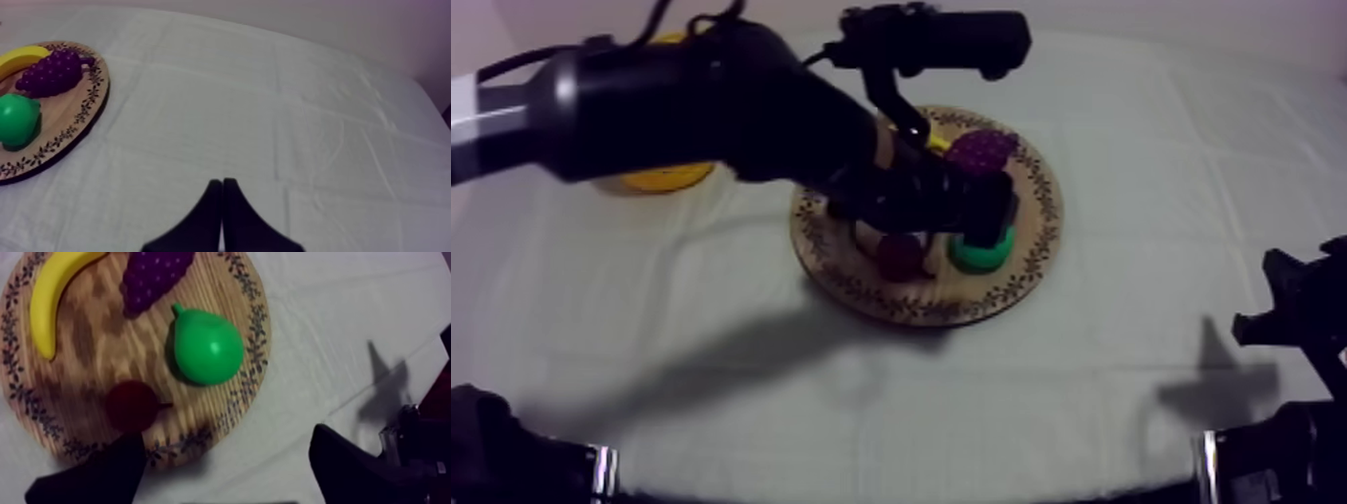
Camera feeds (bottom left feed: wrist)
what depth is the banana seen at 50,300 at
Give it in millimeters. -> Estimated at 207 millimeters.
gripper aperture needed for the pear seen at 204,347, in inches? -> About 2.6 inches across.
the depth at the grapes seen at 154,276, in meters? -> Roughly 0.234 meters from the viewpoint.
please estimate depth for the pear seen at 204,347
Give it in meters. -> 0.228 meters or so.
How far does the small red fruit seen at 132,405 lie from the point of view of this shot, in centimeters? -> Around 22.3 centimeters.
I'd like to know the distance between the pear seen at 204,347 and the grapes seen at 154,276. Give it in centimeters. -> Close to 8.9 centimeters.
